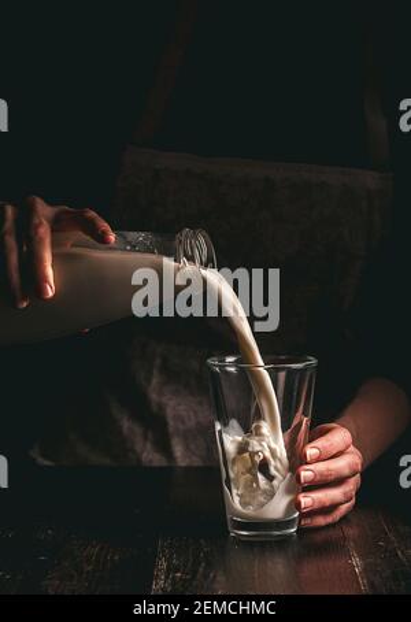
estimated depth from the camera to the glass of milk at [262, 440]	1.2 metres
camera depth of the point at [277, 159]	1.7 metres
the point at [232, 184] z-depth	1.7 metres
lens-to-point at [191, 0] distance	1.7 metres
